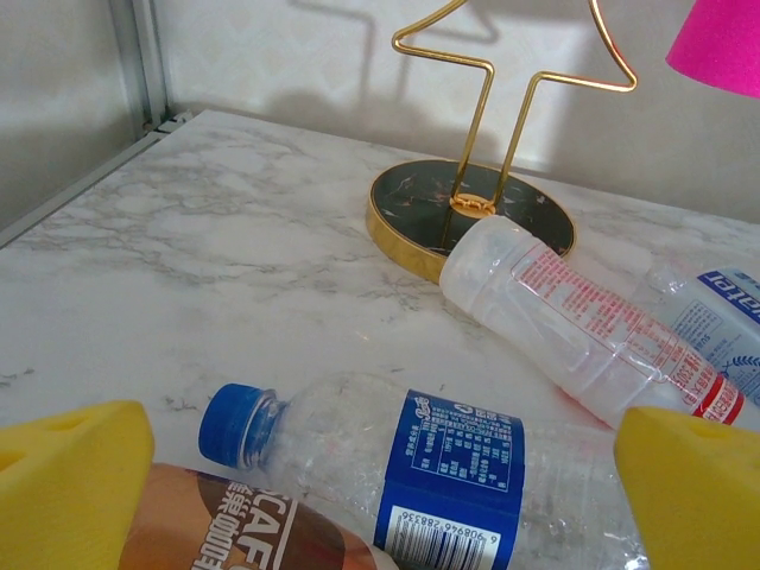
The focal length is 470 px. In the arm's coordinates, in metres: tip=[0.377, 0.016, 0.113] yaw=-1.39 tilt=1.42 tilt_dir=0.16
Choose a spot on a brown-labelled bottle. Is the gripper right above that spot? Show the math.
Brown-labelled bottle: pixel (238, 534)
Going straight down, the gripper lands at: (353, 544)
Gap right in the picture: about -0.030 m
Gap up in the picture: about -0.004 m
Picture right, in the arm's axes = (cos(yaw), sin(yaw)) = (cos(-1.39), sin(-1.39)) = (0.180, -0.984)
Picture up, in the arm's axes = (-sin(yaw), cos(yaw)) = (0.984, 0.180)
Move = gap right * picture right + gap up * picture up = -0.030 * (0.180, -0.984) + (-0.004) * (0.984, 0.180) = (-0.009, 0.029) m
New position = tip + move = (0.377, 0.016) + (-0.009, 0.029) = (0.368, 0.045) m
Distance to move = sqrt((-0.009)^2 + 0.029^2) = 0.030 m
Lined up (within 0.02 m)? 0.030 >= 0.02, so no
